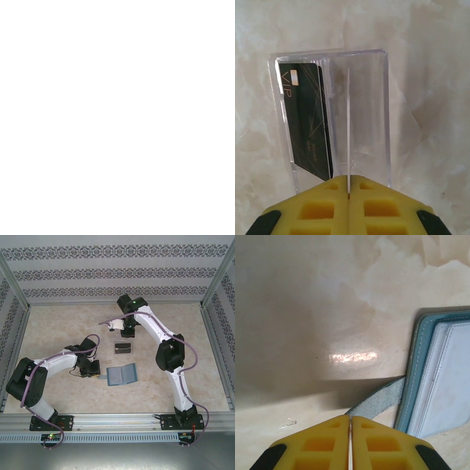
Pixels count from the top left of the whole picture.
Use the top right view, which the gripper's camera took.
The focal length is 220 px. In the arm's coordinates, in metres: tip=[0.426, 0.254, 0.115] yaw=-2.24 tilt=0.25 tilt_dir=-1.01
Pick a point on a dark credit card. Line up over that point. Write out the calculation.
Dark credit card: at (309, 119)
Where the gripper would land: (339, 120)
Offset right in the image: about -0.023 m
Offset up in the image: about 0.013 m
Image right, in the arm's axes = (cos(yaw), sin(yaw)) = (cos(-2.24), sin(-2.24)) = (-0.620, -0.784)
Image up, in the arm's axes = (-sin(yaw), cos(yaw)) = (0.784, -0.620)
Move = offset right * image right + offset up * image up = -0.023 * (-0.620, -0.784) + 0.013 * (0.784, -0.620) = (0.024, 0.010) m
New position = tip + move = (0.426, 0.254) + (0.024, 0.010) = (0.450, 0.264) m
Length of the move = sqrt(0.024^2 + 0.010^2) = 0.026 m
Lined up already (within 0.02 m)? 0.026 >= 0.02, so no
